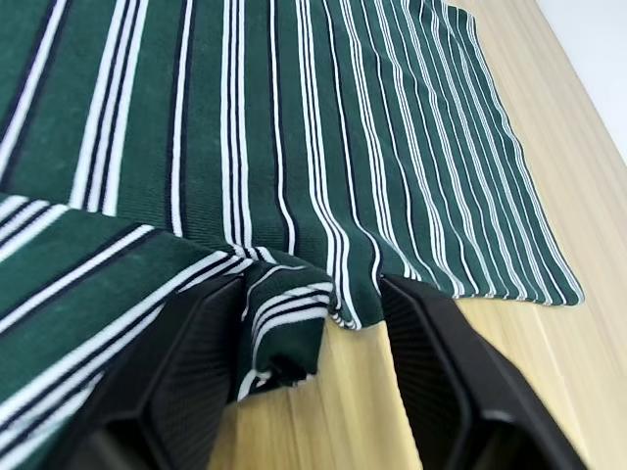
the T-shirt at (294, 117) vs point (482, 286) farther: point (482, 286)
